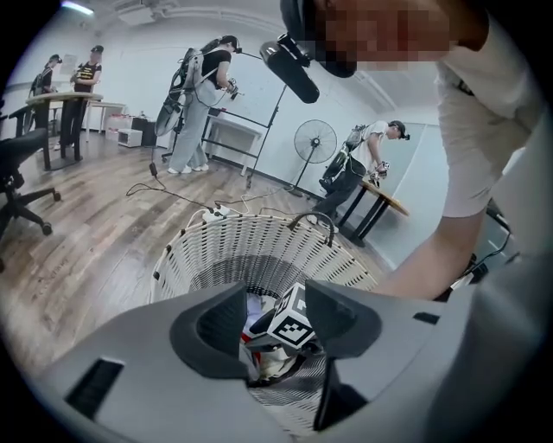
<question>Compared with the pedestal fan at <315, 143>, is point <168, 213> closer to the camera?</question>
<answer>Yep</answer>
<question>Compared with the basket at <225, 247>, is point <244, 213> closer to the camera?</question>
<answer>Nope</answer>
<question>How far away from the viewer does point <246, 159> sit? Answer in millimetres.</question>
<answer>Point <246, 159> sits about 2091 millimetres away.</answer>
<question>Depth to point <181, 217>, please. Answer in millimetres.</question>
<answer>Somewhere near 720 millimetres.</answer>
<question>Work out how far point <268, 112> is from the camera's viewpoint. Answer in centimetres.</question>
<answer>145.1 centimetres or so.</answer>
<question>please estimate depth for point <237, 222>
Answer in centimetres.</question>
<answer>Around 28.2 centimetres.</answer>
